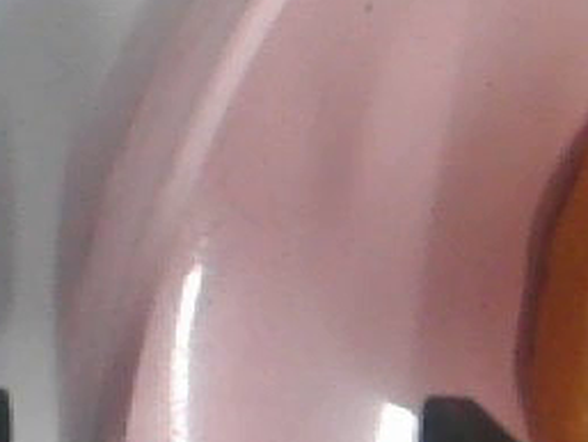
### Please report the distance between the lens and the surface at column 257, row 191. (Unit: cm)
14.2 cm

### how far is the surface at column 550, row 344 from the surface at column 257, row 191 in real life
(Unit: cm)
5.9 cm

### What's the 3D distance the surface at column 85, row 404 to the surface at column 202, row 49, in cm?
4.6 cm

